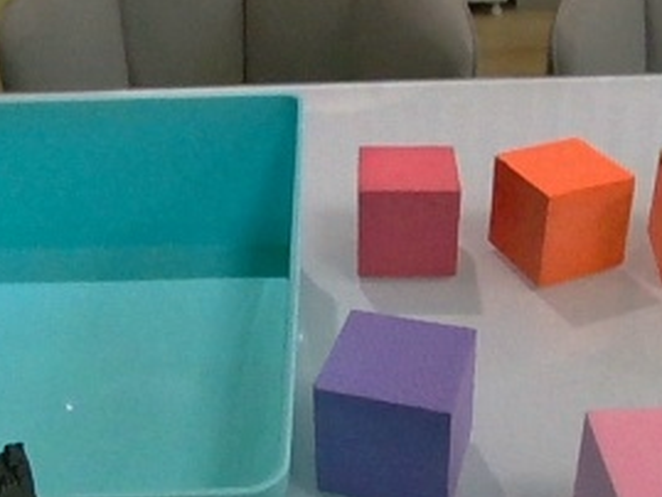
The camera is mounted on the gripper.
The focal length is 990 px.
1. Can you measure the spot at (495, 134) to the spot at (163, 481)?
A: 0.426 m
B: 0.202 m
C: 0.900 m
A: 0.426 m
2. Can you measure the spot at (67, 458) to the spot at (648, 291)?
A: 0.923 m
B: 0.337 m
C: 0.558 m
B: 0.337 m
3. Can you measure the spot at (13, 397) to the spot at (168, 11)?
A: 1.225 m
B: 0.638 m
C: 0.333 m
B: 0.638 m
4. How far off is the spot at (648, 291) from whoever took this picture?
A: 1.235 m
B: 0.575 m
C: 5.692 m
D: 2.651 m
B: 0.575 m
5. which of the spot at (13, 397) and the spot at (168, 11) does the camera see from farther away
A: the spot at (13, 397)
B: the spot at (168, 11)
B: the spot at (168, 11)
